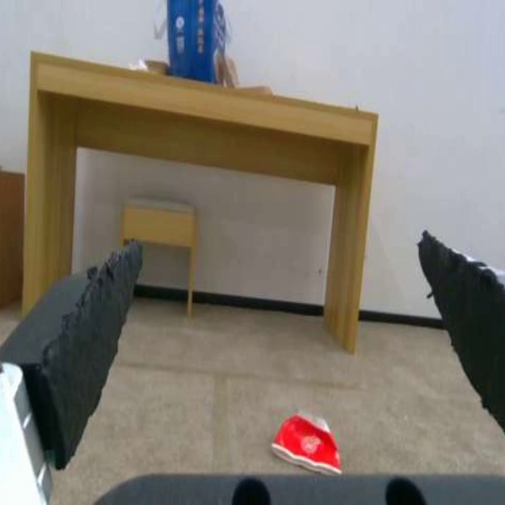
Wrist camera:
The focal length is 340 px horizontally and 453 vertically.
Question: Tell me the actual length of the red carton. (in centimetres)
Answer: 14.9 cm.

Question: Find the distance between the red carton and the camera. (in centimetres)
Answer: 81.1 cm.

